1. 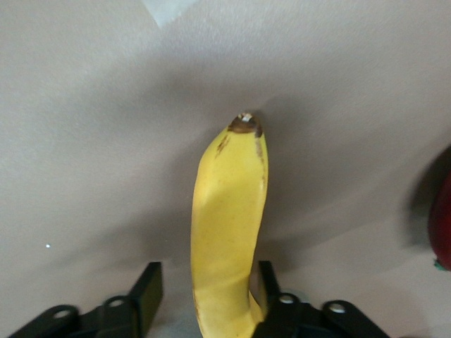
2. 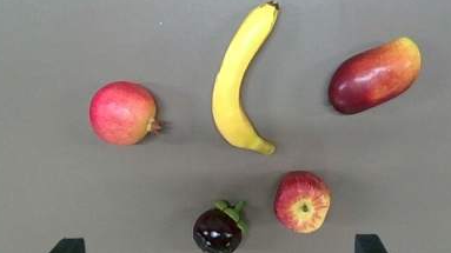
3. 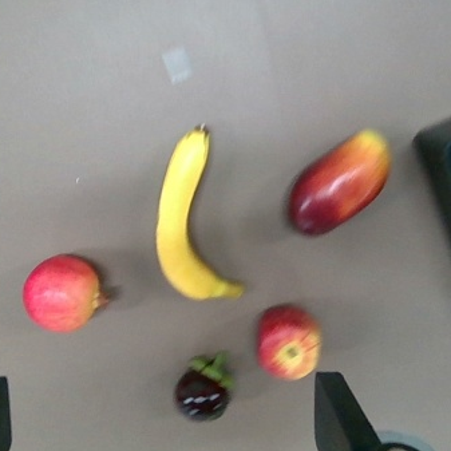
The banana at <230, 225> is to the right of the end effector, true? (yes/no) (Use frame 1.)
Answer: yes
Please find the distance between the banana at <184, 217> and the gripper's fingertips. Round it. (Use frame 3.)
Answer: about 37 centimetres
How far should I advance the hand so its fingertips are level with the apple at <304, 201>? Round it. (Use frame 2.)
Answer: about 36 centimetres
